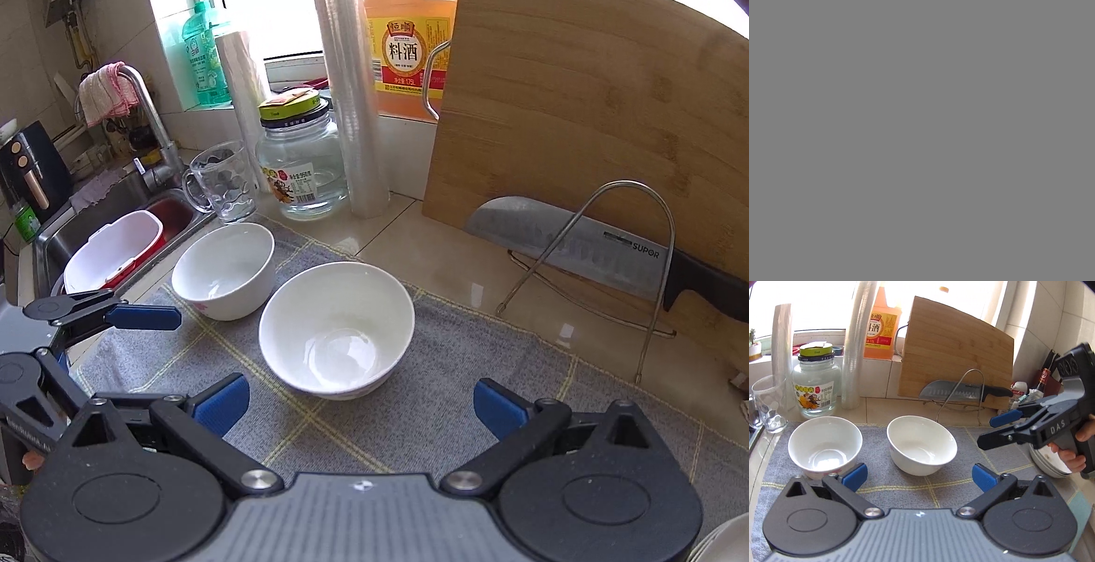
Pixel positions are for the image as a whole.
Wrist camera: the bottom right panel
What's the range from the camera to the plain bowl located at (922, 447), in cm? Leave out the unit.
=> 28.8
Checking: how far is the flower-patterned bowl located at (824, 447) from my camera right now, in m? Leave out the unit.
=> 0.229
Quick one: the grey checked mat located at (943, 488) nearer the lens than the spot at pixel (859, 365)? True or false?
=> true
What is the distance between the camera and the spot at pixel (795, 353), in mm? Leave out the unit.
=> 302
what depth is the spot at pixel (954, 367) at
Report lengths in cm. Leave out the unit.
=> 36.3
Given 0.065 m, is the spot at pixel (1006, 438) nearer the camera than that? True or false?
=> false
